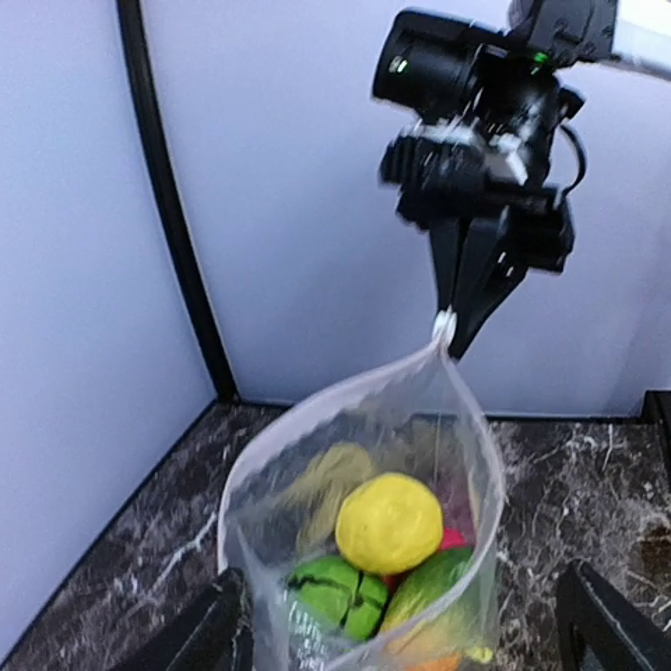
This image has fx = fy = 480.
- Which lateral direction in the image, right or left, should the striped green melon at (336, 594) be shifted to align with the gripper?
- Right.
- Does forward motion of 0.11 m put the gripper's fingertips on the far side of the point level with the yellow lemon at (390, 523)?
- Nope.
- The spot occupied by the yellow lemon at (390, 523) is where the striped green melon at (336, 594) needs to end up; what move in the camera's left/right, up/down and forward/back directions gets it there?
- 0.035 m to the right, 0.044 m up, 0.019 m forward.
